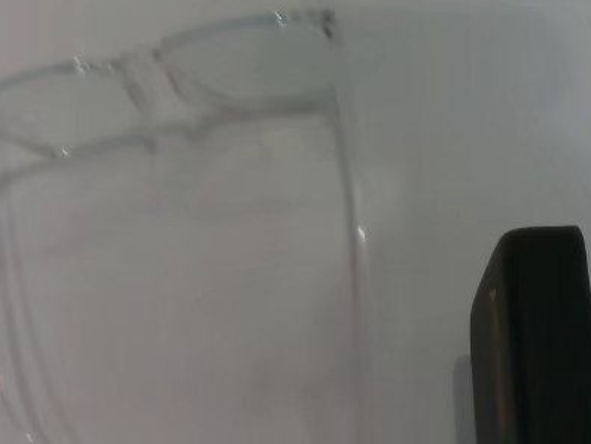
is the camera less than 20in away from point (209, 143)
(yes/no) yes
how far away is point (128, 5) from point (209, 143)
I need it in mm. about 79mm
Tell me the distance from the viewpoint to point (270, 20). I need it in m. about 0.357m
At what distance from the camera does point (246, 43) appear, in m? about 0.357m
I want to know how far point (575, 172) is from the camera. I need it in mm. about 298mm
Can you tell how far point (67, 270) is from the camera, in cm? about 35.1cm
